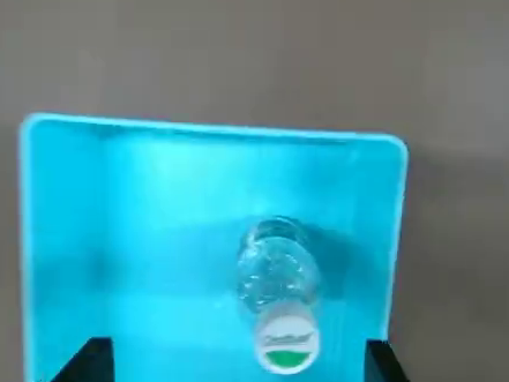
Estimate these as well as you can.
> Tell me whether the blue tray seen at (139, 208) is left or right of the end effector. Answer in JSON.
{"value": "left"}
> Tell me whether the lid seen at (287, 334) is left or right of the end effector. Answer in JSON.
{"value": "right"}
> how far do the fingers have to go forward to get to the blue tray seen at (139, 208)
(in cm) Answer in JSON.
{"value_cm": 23.1}
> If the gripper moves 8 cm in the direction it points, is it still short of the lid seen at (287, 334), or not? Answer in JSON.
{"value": false}
